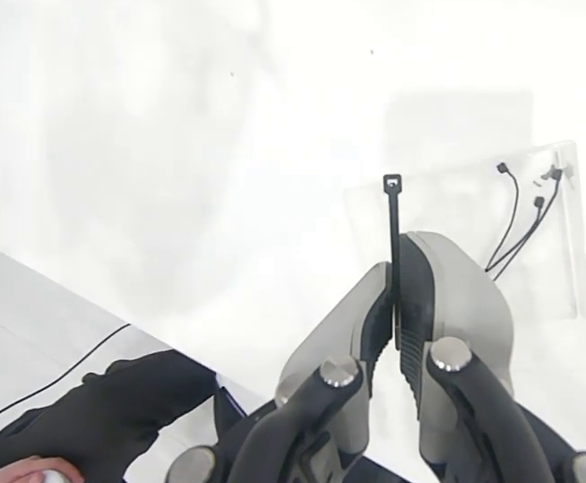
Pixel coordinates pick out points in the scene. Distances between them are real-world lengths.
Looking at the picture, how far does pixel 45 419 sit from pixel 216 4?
68.8 centimetres

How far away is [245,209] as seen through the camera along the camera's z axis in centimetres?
24.5

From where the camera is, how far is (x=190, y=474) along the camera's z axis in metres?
0.076

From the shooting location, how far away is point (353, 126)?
20.0cm

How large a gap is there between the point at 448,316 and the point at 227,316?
0.659 ft

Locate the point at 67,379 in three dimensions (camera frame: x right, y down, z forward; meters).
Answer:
(-0.752, 0.495, 1.635)

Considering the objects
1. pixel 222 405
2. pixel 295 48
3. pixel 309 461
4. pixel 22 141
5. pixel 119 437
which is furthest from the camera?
pixel 222 405

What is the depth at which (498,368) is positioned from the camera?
0.276 ft

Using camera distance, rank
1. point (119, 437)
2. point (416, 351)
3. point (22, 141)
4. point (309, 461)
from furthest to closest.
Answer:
point (119, 437), point (22, 141), point (416, 351), point (309, 461)

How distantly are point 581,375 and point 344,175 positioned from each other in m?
0.159

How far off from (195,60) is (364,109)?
0.320 ft

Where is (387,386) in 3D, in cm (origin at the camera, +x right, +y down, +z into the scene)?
(5.7, 8.7, 22.8)

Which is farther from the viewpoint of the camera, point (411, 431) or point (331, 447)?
point (411, 431)

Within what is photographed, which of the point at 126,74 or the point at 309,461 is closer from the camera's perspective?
the point at 309,461

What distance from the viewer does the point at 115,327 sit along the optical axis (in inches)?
57.51

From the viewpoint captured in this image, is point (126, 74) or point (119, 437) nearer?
point (126, 74)

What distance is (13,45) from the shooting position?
297 mm

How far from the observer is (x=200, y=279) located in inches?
10.91

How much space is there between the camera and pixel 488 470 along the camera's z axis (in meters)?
0.062

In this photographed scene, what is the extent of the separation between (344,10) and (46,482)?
2.283 ft

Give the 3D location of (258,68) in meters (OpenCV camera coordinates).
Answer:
(-0.014, -0.088, 0.218)

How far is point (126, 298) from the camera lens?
0.315 metres

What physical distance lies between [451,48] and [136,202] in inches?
8.23
